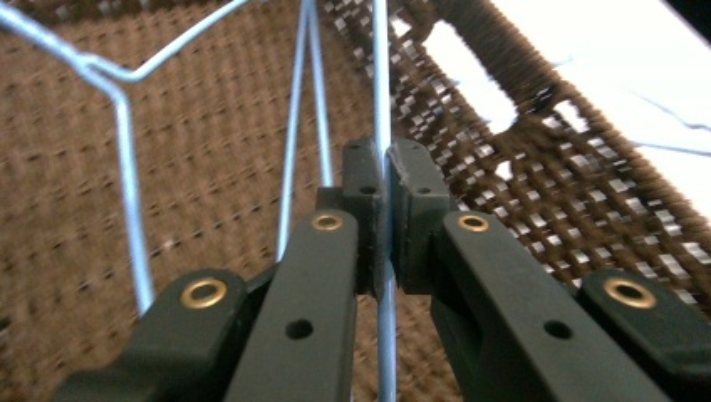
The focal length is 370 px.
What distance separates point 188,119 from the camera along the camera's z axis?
227mm

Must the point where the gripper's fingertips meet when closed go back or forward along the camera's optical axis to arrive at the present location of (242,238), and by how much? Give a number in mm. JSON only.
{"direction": "forward", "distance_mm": 97}

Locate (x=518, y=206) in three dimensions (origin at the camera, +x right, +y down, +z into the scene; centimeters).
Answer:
(9.5, 0.3, 21.1)

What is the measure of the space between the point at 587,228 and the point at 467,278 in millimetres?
151

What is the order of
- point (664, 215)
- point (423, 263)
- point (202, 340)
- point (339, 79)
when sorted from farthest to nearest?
point (339, 79), point (664, 215), point (423, 263), point (202, 340)

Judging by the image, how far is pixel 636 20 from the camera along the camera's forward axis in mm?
482

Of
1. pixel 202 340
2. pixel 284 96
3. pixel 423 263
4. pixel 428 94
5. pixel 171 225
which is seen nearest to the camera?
pixel 202 340

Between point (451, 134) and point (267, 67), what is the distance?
140mm

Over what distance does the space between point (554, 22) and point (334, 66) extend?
299 millimetres

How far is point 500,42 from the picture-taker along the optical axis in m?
0.189

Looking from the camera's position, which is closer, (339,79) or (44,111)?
(44,111)

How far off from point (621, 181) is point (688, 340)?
0.139 meters

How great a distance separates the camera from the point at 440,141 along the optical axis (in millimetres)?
242

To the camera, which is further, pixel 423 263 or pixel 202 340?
pixel 423 263

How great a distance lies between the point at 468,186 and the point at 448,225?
6.54 inches

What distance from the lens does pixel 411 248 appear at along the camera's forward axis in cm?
8.9

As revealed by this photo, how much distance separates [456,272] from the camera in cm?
7.3

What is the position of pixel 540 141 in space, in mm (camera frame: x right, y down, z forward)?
(97, -31, 190)

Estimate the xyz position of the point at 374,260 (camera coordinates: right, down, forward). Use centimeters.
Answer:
(0.5, 1.5, 9.3)

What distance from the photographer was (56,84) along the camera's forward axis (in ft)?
0.693

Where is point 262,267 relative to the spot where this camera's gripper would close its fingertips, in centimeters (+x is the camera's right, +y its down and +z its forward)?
(-5.6, 4.1, 9.3)

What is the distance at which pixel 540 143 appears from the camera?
190mm

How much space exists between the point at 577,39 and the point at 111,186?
483mm

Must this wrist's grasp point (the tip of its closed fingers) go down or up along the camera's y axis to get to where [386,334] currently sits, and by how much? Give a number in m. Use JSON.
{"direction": "down", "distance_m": 0.042}

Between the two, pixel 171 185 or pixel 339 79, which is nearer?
pixel 171 185

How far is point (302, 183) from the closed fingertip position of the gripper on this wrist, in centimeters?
12.9

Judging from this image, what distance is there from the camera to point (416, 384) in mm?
197
